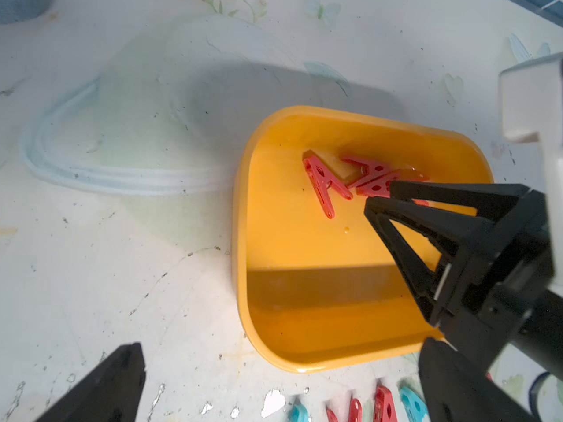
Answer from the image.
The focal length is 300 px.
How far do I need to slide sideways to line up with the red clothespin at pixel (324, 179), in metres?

Right 0.038 meters.

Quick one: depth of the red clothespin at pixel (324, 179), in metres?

About 0.263 meters.

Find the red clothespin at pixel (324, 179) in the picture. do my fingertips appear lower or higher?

Lower.

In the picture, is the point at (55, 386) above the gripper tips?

No.

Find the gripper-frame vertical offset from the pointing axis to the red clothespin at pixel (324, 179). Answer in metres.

Down 0.033 meters.

